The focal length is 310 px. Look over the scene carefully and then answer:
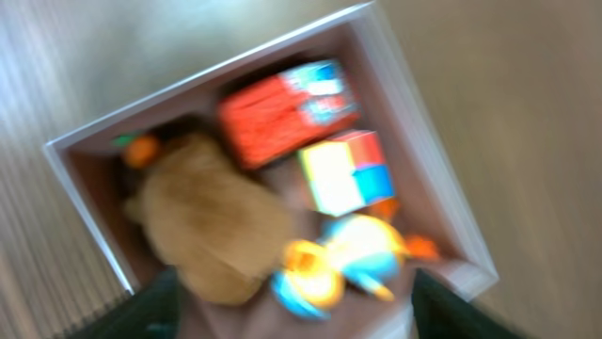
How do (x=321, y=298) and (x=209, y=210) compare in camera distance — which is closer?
(x=209, y=210)

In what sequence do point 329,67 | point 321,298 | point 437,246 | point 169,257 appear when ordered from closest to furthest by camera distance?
point 169,257, point 329,67, point 321,298, point 437,246

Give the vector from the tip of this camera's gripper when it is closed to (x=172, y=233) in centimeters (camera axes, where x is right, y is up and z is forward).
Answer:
(-7.0, -0.1, 7.6)

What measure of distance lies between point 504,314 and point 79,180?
38.7cm

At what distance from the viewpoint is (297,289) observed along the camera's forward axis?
217mm

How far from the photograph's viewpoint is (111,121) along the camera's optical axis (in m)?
0.160

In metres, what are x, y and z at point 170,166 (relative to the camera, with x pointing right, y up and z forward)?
(-0.077, 0.001, 0.184)

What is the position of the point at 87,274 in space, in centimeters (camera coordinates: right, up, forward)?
(-15.8, -8.0, 22.7)

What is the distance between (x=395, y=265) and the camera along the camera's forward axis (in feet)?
0.762

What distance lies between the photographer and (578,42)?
33.3 cm

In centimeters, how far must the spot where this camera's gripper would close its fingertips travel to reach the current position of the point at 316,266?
13.2

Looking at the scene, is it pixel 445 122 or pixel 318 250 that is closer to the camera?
pixel 318 250

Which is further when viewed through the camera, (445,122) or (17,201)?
(445,122)

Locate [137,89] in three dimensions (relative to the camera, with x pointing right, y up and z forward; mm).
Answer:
(-124, 61, 235)

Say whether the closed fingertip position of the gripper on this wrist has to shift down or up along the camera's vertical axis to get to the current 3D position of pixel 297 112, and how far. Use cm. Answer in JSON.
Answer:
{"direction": "up", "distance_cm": 7.0}

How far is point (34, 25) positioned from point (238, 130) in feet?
0.584

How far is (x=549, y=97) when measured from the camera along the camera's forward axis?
0.324 meters

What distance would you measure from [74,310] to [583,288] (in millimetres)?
492

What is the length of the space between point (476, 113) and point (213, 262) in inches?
11.14

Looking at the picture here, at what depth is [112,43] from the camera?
23.1 cm

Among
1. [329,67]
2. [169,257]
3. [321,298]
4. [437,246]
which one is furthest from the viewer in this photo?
[437,246]

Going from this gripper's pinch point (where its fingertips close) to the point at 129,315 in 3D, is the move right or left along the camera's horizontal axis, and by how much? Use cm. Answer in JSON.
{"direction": "left", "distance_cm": 3.5}

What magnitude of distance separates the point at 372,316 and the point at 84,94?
264 millimetres

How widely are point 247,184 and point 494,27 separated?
30.2cm

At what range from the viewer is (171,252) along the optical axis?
6.74 inches

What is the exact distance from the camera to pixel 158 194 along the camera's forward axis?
6.99 inches

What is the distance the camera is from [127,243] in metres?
0.166
